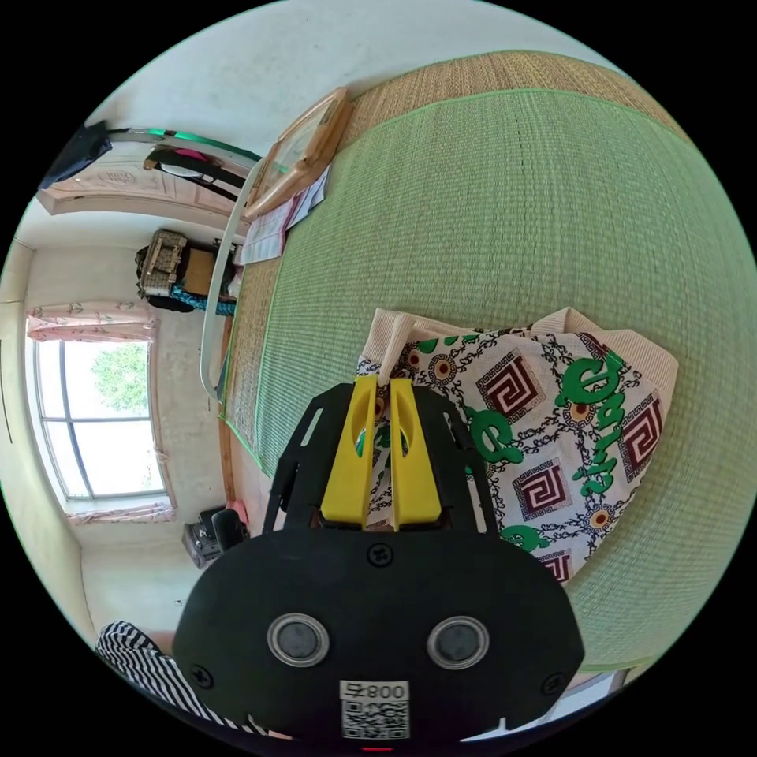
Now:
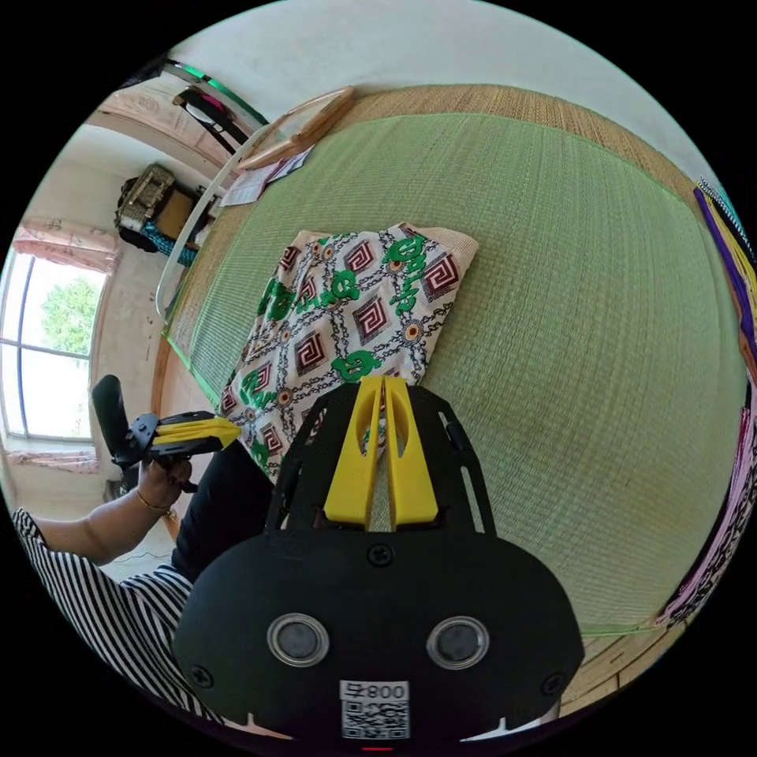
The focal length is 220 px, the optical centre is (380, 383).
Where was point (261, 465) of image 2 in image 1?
hidden
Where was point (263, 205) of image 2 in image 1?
[292, 261]
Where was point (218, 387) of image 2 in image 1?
hidden
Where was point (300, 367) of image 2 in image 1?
hidden
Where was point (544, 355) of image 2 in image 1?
out of view
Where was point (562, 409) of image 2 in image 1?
out of view
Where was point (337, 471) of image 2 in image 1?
on the gripper
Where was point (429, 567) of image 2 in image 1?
on the gripper
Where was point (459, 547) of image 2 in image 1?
on the gripper
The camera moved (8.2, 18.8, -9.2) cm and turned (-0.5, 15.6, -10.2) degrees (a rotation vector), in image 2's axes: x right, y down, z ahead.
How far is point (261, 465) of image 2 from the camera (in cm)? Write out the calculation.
Match in image 1: hidden, so can't triangulate
Depth by eye: about 31.1 cm
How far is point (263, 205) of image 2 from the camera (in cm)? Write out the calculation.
Match in image 1: (292, 261)
Lens distortion: too large to triangulate
Depth by eye: about 43.2 cm
